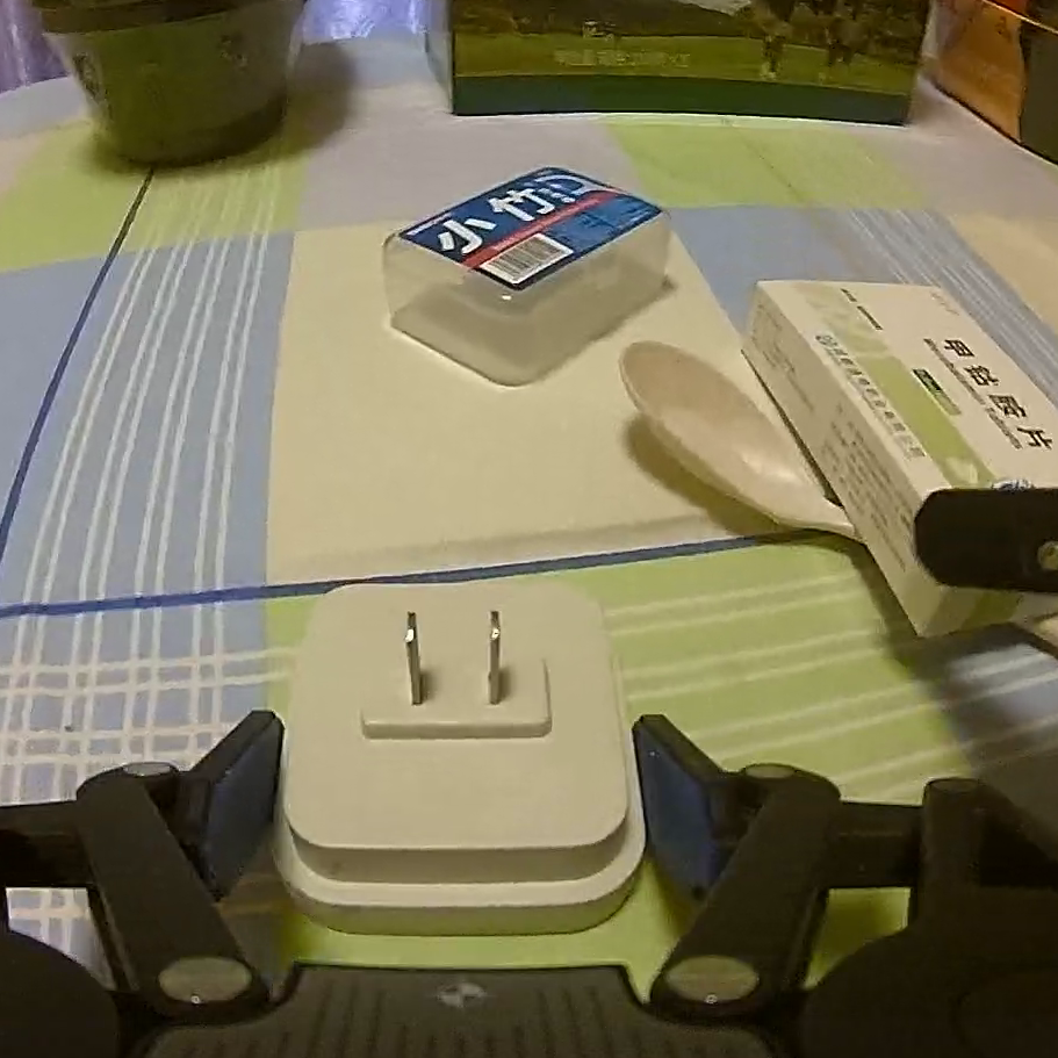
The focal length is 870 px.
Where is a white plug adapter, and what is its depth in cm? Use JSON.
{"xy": [460, 770], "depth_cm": 13.1}
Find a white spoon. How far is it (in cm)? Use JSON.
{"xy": [698, 414], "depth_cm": 21.6}
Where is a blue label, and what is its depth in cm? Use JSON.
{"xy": [531, 225], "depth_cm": 25.2}
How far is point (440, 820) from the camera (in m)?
0.125
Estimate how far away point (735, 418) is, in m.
0.219
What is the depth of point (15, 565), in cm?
20.1
